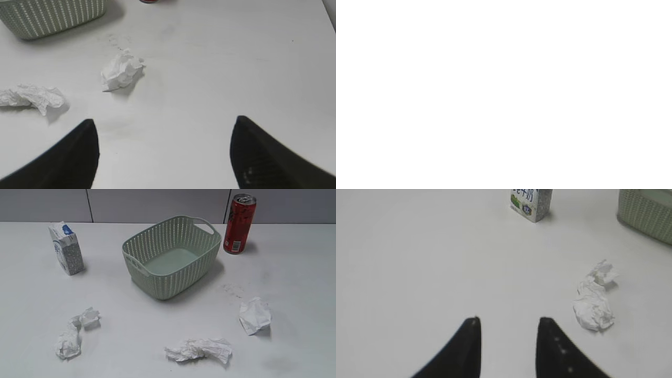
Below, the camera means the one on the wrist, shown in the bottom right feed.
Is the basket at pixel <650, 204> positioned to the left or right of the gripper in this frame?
right
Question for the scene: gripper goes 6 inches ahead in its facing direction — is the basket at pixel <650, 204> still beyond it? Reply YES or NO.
YES
